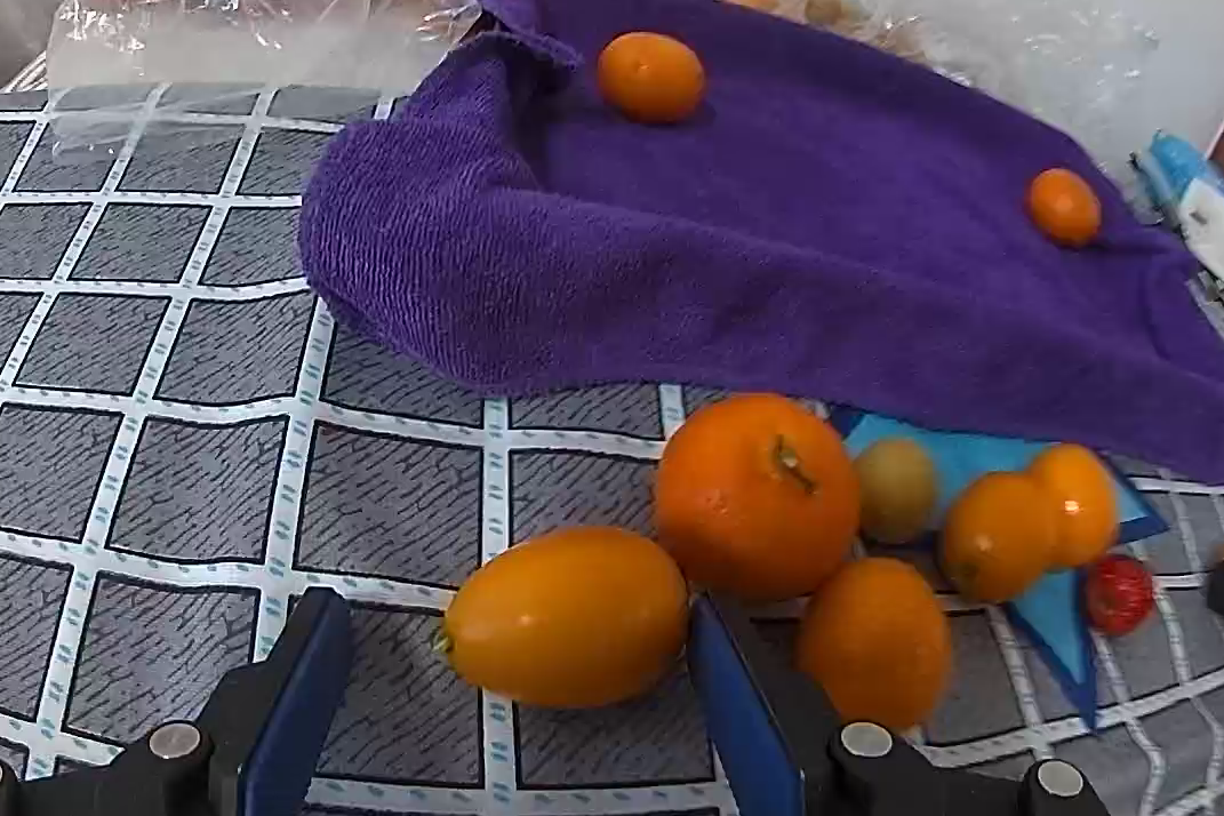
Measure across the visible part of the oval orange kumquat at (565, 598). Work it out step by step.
Physical size: about 3.0 cm
Opposite edges: (565, 529), (565, 708)
Apparent size = 708 - 529 = 179 px
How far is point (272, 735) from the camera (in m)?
0.075
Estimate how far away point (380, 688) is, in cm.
11.6
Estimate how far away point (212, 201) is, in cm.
19.2
